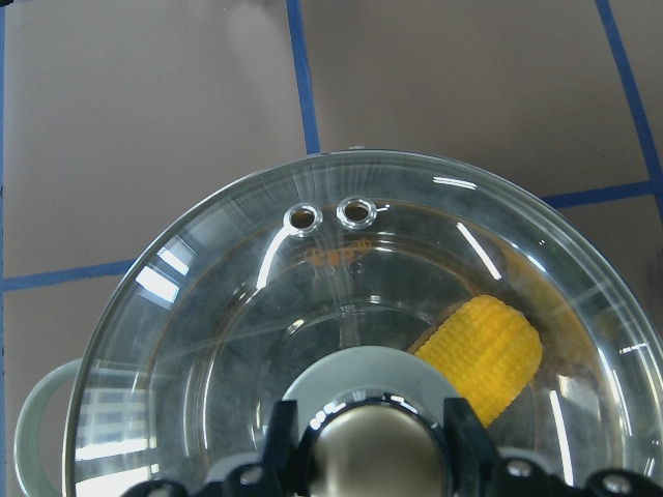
camera-nearest of the point at 81,150 and the point at 347,309: the point at 347,309
how much farther the point at 540,24 is than the point at 482,272: 12cm
d(the point at 540,24, the point at 510,98): 7cm
direct distance the point at 482,272–the point at 347,309: 7cm
the point at 638,168 camera depth: 34cm
viewer distance to the point at 62,221: 35cm
straight-line distance the point at 81,150 to the point at 62,221: 6cm
